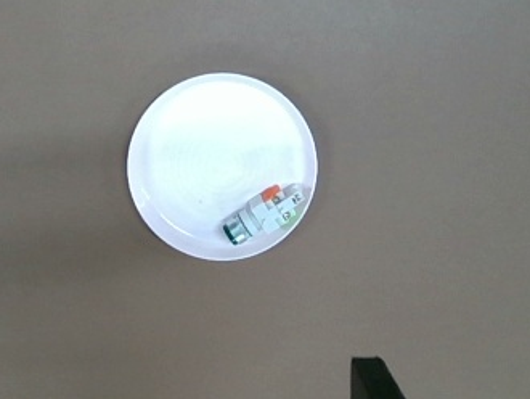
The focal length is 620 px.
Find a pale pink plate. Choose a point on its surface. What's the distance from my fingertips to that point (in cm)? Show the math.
Where the fingertips would meet: at (168, 370), depth ~ 16.4 cm
Pale pink plate: at (206, 160), depth ~ 61.7 cm
Ahead = object depth - fingertip depth = 61.7 - 16.4 = 45.3 cm
Right of the fingertips ~ 0.8 cm
Down from the fingertips ~ -4.4 cm
Straight-line distance = sqrt(ahead**2 + right**2 + down**2) = sqrt(45.3**2 + 0.8**2 + (-4.4)**2) = 45.5 cm
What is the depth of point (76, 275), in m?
0.640
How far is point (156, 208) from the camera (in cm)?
62.2
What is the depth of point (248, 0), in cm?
59.9
